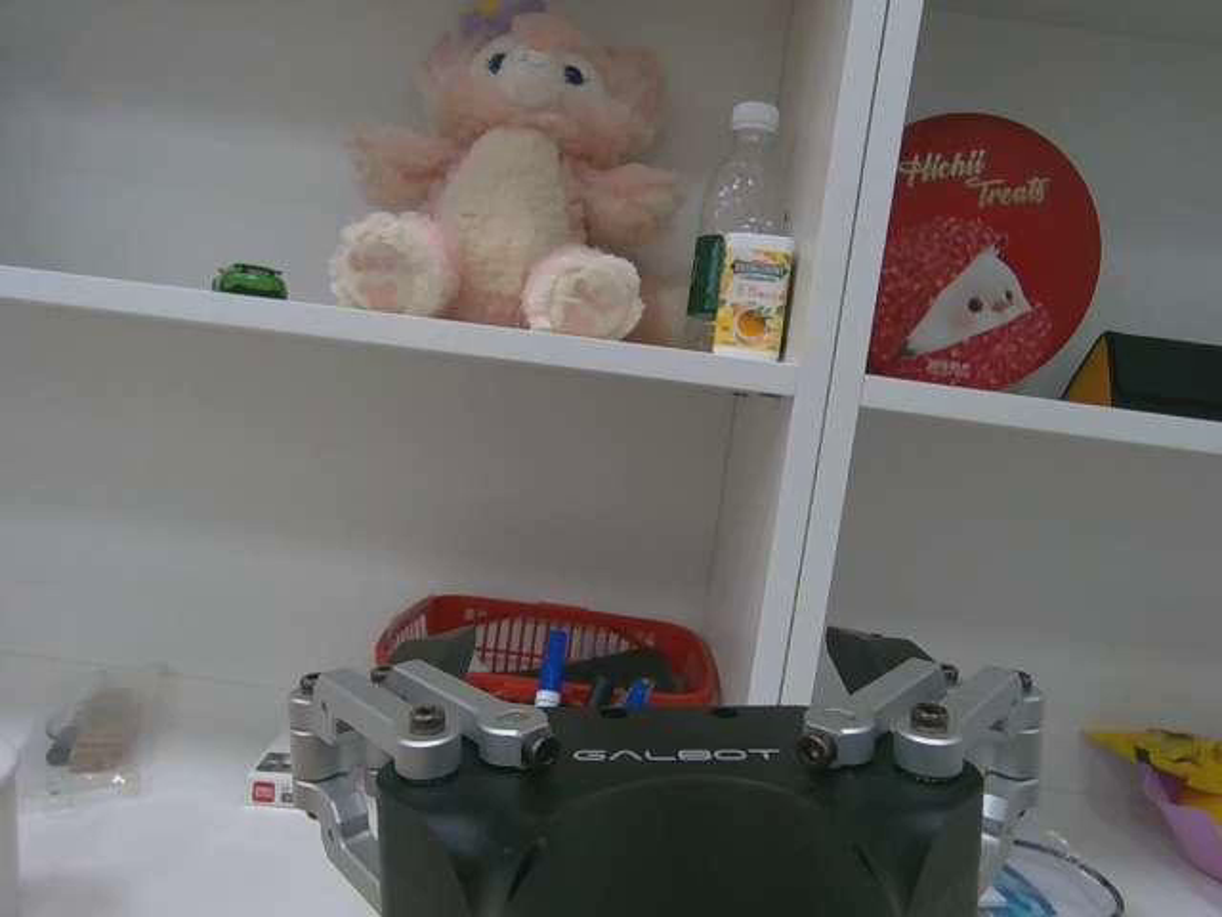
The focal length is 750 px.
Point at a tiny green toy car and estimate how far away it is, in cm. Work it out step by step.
Pixel: (249, 281)
Endpoints: (215, 275), (285, 283)
Size in the image = sqrt((285 - 215)^2 + (283 - 275)^2) = 70 px
Real size: about 4.4 cm
Depth = focal length * real size / size in the image = 750 * 4.4 / 70 = 47.1 cm
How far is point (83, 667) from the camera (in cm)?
69.6
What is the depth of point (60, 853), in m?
0.455
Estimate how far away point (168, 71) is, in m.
0.651
